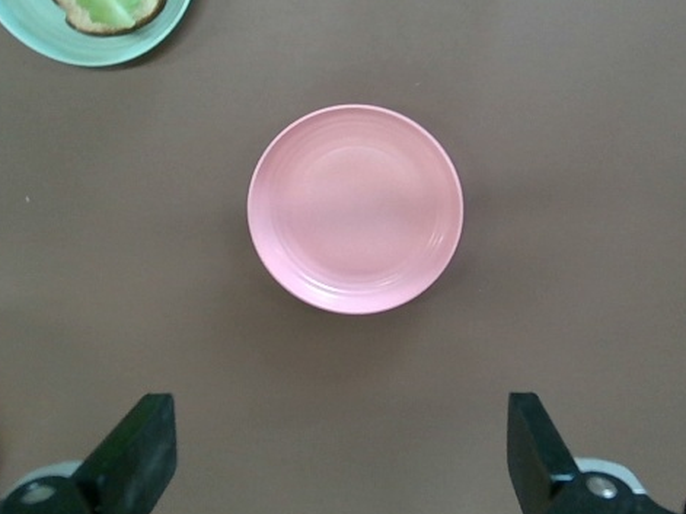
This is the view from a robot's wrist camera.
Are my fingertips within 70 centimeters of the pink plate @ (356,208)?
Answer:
yes
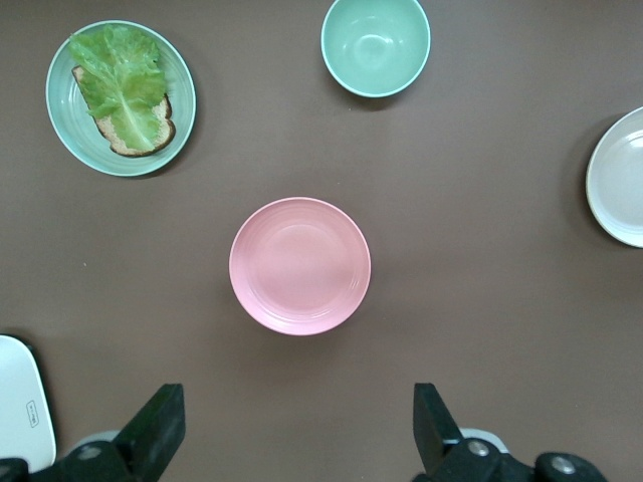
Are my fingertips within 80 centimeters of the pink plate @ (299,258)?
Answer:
yes
